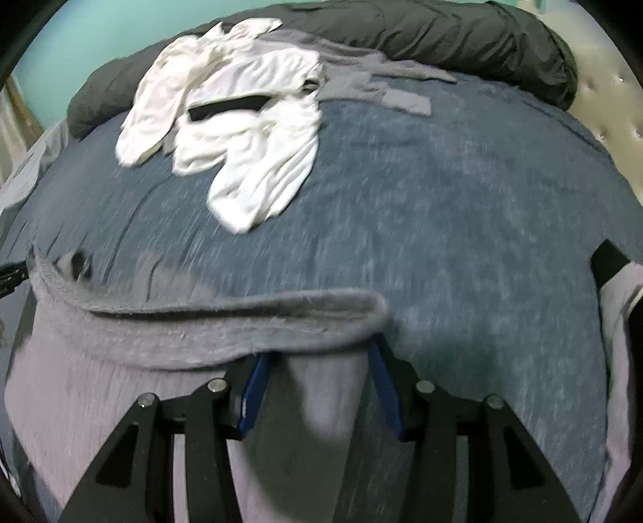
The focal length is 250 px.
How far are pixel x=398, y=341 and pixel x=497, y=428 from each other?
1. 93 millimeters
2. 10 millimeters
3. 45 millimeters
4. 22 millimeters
1
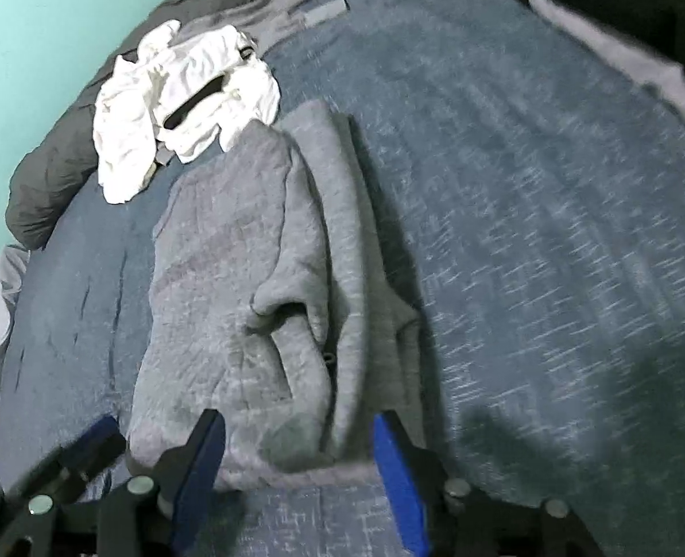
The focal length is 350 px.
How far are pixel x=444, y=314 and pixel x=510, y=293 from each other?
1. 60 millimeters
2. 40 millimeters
2
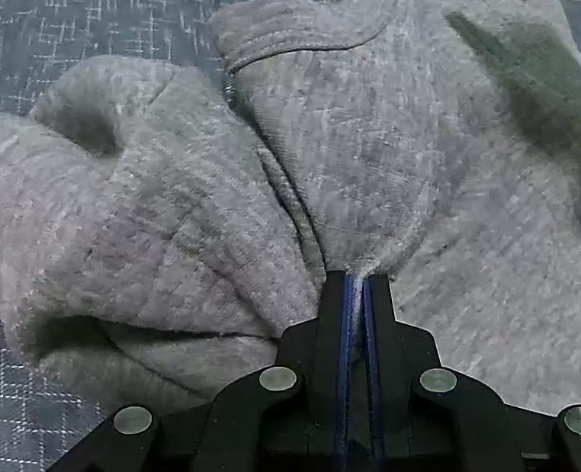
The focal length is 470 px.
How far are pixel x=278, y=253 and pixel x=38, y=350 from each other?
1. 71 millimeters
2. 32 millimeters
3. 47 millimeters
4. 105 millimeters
1
